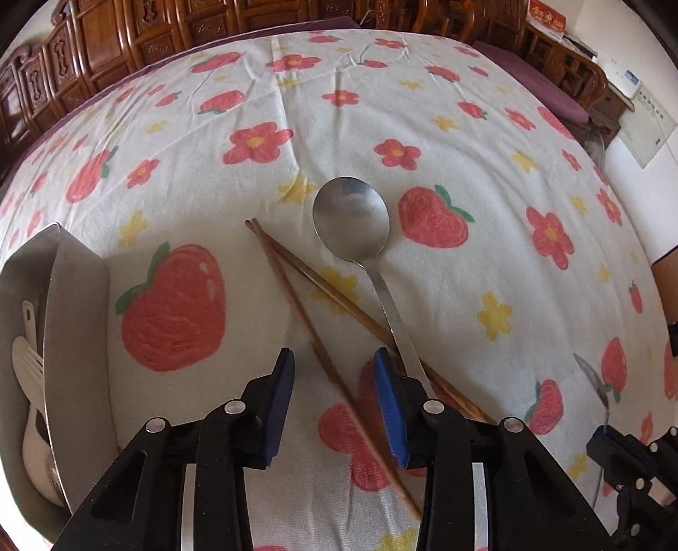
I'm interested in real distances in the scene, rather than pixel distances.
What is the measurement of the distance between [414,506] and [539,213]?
0.734ft

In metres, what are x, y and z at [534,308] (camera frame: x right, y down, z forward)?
(0.126, 0.019, 0.142)

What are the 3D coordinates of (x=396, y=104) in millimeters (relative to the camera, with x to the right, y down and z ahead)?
(56, -165, 221)

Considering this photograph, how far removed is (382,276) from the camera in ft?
0.482

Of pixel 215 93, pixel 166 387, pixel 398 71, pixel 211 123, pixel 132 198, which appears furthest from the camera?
pixel 398 71

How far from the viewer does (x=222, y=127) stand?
20.2 centimetres

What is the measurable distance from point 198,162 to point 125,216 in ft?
0.241

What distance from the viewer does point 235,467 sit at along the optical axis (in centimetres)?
5.2

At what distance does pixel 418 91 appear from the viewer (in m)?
0.238

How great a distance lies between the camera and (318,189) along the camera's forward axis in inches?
6.70

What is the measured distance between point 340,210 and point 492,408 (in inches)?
5.49

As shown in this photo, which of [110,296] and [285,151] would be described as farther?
[285,151]

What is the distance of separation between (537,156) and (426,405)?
28.1 cm

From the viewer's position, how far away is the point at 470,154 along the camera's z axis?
0.195 metres

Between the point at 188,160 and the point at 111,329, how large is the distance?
14.3 cm

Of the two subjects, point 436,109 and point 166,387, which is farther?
point 436,109

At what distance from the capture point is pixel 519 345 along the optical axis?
0.132 meters

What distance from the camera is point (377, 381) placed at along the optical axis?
11.4 centimetres

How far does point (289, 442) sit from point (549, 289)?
0.188 meters

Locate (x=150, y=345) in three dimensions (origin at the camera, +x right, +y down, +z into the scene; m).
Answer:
(-0.109, 0.039, 0.126)

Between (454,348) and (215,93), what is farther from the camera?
(215,93)

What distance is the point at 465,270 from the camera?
0.150 meters

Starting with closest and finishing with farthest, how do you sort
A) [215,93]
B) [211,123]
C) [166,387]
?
[166,387] < [211,123] < [215,93]
